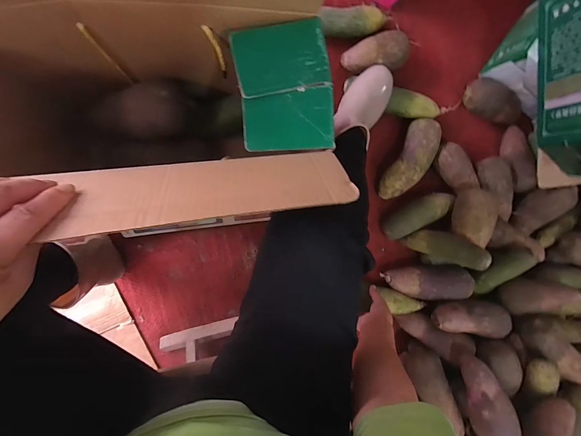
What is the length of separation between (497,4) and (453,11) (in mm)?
106

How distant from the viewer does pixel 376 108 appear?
0.61 metres

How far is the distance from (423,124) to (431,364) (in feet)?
1.73

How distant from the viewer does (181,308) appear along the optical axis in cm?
66.8

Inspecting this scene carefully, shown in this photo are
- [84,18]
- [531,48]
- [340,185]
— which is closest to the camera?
[340,185]

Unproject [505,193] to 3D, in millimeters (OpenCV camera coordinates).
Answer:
(487, -55, 679)

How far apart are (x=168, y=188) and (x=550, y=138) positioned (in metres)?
0.71

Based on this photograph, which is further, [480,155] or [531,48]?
[480,155]

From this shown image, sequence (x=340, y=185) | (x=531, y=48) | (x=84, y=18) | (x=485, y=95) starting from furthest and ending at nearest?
(x=485, y=95), (x=531, y=48), (x=84, y=18), (x=340, y=185)

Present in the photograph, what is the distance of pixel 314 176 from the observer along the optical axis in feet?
0.88

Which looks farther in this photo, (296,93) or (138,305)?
(138,305)

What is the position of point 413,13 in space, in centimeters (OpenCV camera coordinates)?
(28.3, -47.2, 69.1)

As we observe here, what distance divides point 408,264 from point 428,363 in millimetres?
219

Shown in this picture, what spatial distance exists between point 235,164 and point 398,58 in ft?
1.67

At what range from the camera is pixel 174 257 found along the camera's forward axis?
2.140 ft

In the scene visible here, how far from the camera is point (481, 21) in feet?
2.28

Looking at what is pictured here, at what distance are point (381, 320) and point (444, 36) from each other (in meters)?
0.65

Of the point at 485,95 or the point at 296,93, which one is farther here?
the point at 485,95

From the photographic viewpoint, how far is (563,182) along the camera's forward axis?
623 mm

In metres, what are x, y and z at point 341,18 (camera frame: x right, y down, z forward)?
(0.104, -0.408, 0.613)

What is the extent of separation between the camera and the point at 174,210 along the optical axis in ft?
0.75

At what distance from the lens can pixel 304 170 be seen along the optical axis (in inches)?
10.90

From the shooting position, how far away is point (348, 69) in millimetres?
640
